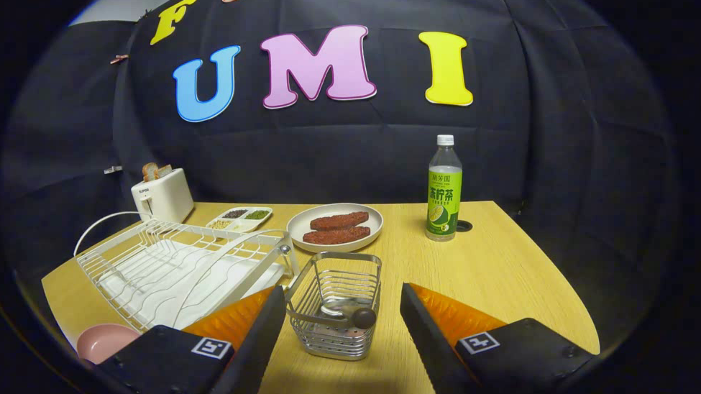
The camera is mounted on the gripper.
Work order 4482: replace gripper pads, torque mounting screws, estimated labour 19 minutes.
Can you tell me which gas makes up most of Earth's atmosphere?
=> Nitrogen
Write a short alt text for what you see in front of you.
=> Gripper facing a wire basket on a table
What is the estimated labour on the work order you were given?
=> 19 minutes
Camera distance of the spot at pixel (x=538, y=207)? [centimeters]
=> approx. 61.9 centimetres
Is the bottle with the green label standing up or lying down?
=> Standing upright
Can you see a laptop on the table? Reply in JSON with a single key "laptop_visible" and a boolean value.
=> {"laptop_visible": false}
